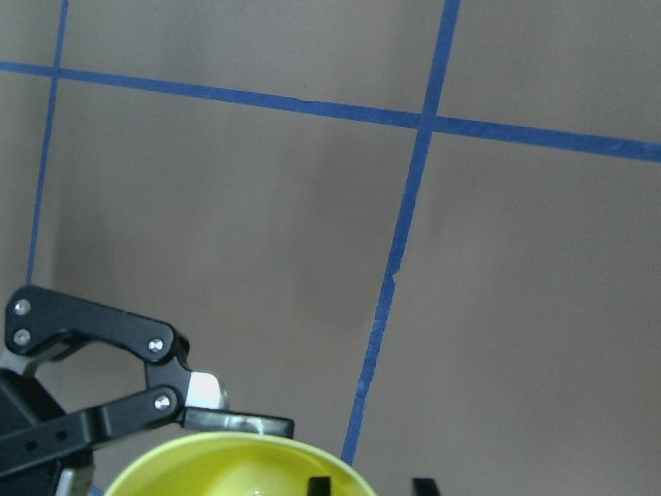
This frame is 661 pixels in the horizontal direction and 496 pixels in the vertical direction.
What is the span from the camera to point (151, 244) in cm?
42.7

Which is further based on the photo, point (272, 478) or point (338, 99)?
point (338, 99)

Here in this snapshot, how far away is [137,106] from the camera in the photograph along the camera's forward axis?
429mm

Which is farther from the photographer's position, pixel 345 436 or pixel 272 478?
pixel 345 436

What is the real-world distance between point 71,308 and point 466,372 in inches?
8.94

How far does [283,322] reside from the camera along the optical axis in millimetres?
364

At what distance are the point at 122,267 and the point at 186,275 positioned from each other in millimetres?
80

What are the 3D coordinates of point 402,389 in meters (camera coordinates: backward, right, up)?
(-0.323, 0.048, -0.097)

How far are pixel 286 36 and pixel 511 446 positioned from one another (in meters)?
0.320

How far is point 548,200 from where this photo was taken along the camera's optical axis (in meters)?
0.277

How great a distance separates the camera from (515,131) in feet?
0.932

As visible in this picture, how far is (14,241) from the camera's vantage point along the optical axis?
52.2 centimetres

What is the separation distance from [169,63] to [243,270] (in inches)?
7.54

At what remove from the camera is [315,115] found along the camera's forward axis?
1.134 ft

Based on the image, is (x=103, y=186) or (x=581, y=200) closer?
(x=581, y=200)

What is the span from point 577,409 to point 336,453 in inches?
6.57

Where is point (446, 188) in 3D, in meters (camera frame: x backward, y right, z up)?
(-0.304, 0.074, 0.037)

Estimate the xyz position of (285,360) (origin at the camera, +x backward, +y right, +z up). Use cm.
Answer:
(-36.5, -3.5, -8.7)

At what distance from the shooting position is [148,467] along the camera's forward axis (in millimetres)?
162

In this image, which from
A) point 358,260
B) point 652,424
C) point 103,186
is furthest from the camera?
point 103,186

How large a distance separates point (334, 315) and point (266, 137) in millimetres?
144

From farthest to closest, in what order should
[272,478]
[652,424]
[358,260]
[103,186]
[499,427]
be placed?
[103,186] → [358,260] → [499,427] → [652,424] → [272,478]

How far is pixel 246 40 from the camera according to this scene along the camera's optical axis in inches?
14.64
